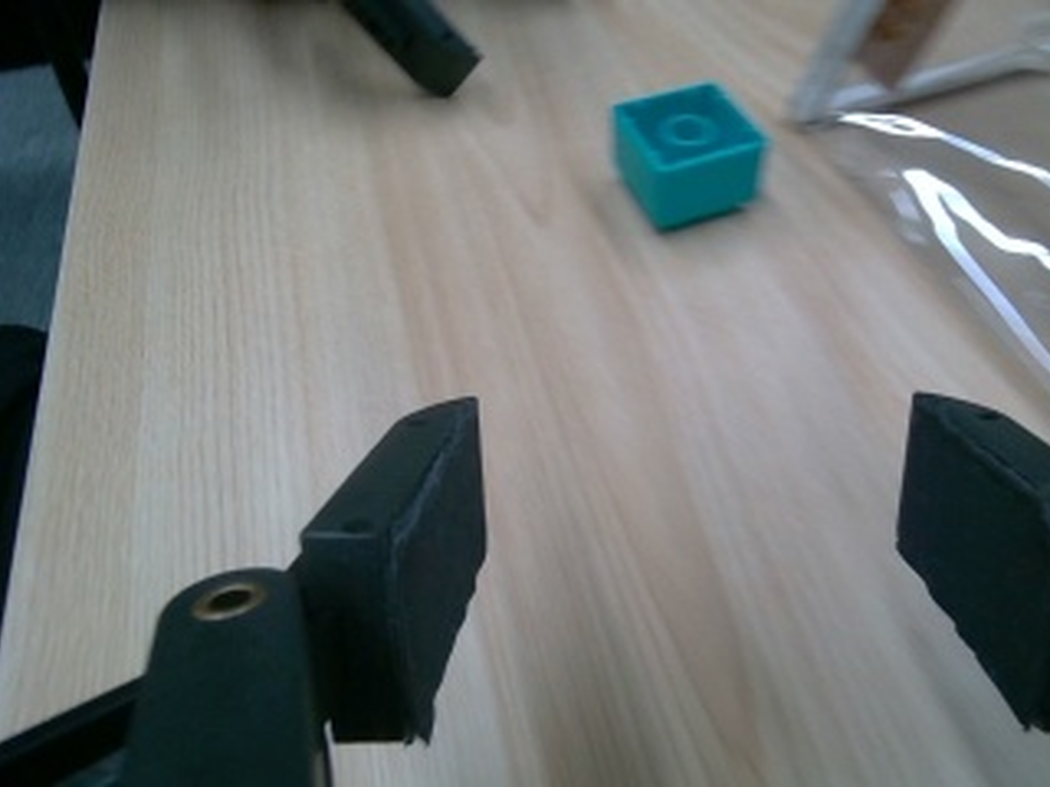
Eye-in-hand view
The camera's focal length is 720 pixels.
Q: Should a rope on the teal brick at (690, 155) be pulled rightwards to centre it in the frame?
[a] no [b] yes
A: a
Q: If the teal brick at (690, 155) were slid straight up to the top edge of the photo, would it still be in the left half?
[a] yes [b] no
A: b
